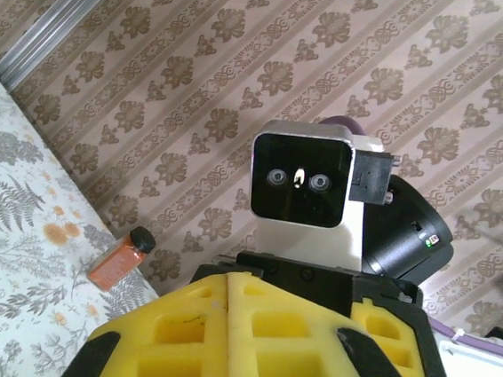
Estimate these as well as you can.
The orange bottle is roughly 42 mm across.
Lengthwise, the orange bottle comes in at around 113 mm.
